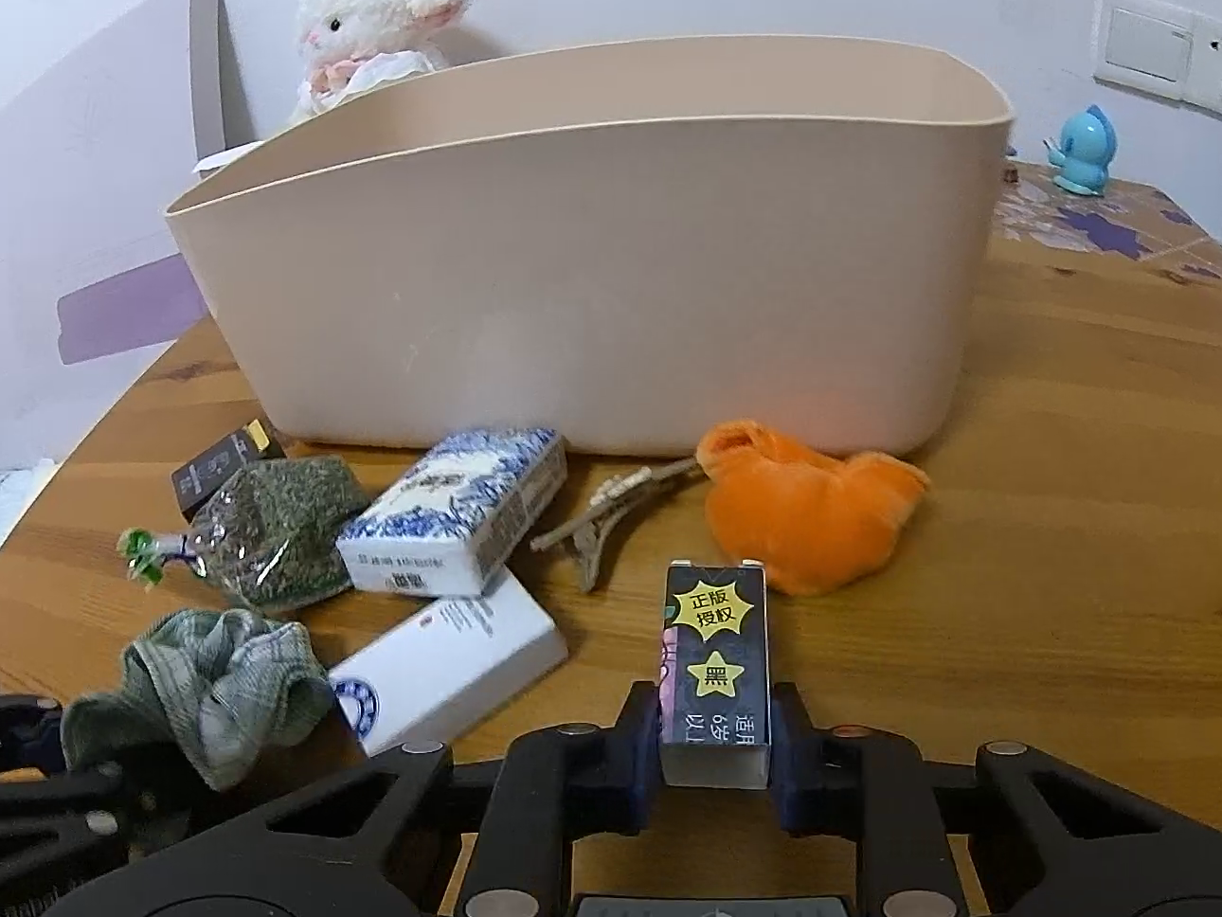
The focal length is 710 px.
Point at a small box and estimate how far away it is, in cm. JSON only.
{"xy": [438, 534], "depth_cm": 17.5}
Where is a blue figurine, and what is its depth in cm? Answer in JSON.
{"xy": [1086, 150], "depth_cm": 42.1}
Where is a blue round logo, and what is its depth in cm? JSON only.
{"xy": [359, 701], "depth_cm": 16.4}
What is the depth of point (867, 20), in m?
0.440
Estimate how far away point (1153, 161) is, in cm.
47.4
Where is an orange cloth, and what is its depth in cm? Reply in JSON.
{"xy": [822, 521], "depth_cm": 19.1}
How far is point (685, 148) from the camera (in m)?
0.147
